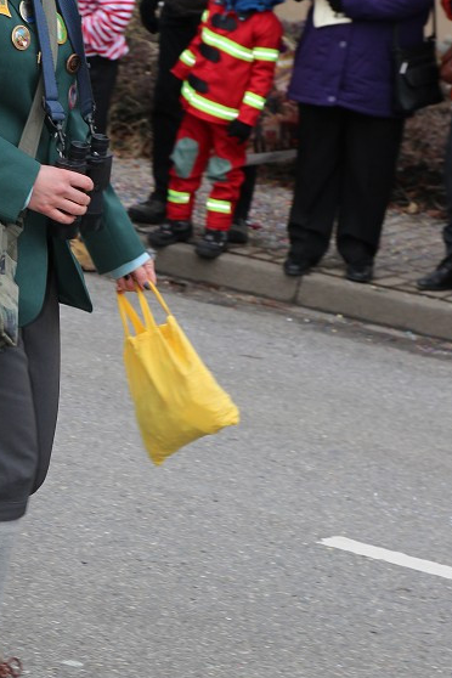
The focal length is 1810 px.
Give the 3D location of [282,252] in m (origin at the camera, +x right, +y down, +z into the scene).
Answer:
(0.29, -0.45, 9.31)

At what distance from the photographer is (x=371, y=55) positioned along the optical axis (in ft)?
27.7

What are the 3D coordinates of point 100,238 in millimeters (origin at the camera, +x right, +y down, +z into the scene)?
(-276, -220, 3955)

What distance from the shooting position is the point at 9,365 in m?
3.60

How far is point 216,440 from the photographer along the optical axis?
6.32m

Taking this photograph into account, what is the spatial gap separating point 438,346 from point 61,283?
4.78m

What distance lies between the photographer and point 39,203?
11.6ft

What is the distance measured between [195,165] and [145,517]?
3.70 m

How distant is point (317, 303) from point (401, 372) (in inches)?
44.7

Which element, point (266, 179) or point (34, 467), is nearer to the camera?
point (34, 467)

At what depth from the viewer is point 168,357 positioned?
391 centimetres

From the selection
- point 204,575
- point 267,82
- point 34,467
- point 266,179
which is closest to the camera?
point 34,467

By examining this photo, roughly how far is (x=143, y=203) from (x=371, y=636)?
5237 mm

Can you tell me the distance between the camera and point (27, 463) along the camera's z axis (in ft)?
12.0

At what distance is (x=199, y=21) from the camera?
9.27 metres

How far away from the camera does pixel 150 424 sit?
12.9 ft

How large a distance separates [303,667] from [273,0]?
4.69m

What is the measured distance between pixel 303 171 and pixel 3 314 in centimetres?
546

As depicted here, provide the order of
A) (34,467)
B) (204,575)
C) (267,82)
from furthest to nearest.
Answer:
(267,82) > (204,575) > (34,467)

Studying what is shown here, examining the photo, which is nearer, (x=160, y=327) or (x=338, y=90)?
(x=160, y=327)

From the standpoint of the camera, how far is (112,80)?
8.90 metres

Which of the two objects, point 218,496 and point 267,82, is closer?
point 218,496

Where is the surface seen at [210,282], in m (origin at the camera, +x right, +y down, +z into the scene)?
(-0.08, -0.28, 9.07)
